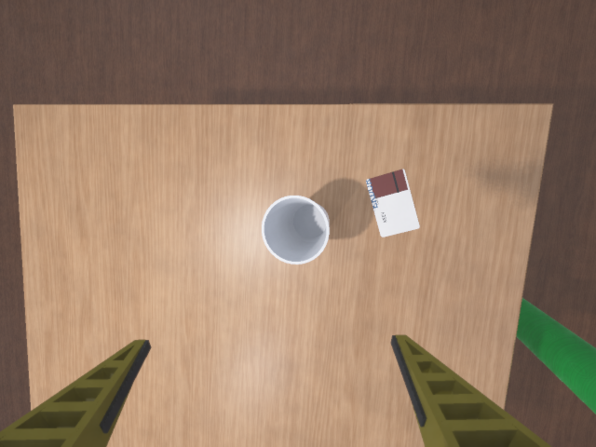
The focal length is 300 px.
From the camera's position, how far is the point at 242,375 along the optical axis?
0.50m

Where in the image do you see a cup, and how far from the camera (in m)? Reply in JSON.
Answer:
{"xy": [295, 229], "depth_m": 0.451}

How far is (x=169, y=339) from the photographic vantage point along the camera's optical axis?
0.53 metres

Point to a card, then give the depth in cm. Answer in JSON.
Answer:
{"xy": [392, 203], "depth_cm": 41.9}

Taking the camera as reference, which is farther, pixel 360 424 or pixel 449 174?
pixel 360 424

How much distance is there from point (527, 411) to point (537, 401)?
5.3cm

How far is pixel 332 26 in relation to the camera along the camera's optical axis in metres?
1.14

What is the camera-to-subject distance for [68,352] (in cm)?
58.6

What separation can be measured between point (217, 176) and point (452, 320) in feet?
1.34

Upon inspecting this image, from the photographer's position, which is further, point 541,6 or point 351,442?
point 541,6

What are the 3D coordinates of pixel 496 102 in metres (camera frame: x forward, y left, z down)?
(1.042, -0.698, -0.423)

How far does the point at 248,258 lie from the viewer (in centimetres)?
47.8

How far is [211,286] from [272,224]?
193 millimetres

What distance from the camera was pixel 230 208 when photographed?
0.47m

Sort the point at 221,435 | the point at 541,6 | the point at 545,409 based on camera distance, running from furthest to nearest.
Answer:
the point at 545,409 > the point at 541,6 > the point at 221,435

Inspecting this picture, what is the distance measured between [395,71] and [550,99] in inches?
20.65

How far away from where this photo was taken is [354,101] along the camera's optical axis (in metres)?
1.15

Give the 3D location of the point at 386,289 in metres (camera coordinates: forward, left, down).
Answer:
(0.435, -0.129, 0.096)

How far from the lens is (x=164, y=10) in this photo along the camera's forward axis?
1.28m
